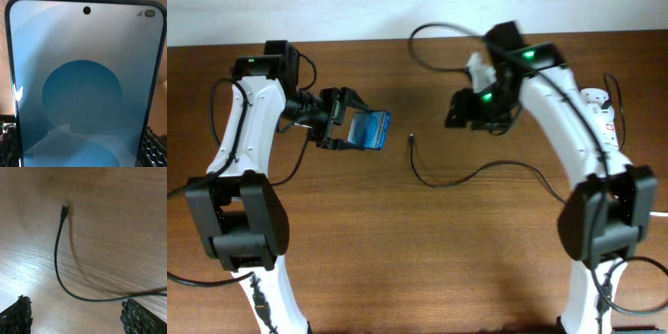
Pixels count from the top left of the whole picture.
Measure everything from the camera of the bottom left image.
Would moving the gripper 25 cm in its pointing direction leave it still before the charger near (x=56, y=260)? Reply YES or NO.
NO.

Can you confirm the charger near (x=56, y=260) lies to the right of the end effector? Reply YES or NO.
NO.

